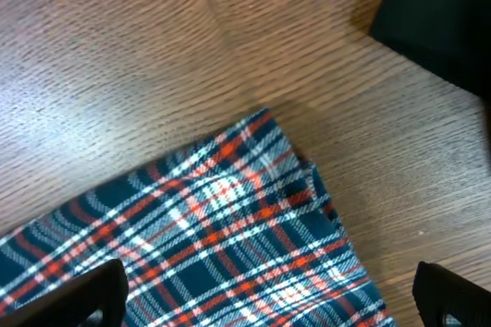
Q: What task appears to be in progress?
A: Possibly handling or folding a cloth.
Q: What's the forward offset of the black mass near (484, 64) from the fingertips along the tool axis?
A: around 6.5 centimetres
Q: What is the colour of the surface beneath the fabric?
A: The surface is brown.
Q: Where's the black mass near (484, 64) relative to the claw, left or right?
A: right
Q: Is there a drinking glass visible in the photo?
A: No, there is no drinking glass visible in the photo.
